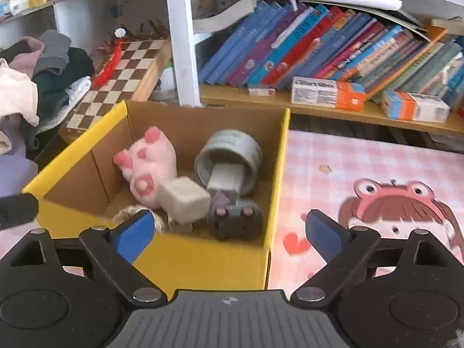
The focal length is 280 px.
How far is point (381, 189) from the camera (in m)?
0.370
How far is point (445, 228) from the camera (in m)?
0.288
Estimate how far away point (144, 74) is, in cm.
51.6
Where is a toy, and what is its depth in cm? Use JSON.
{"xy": [240, 219], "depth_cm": 29.7}
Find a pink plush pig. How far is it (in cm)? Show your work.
Pixel: (147, 163)
Edge pixels: (129, 187), (174, 151)
Size in the image = sqrt((174 - 129)^2 + (187 - 151)^2) = 58 px
Real size: about 7.8 cm
Distance = focal length * real size / size in the image = 280 * 7.8 / 58 = 37.7 cm
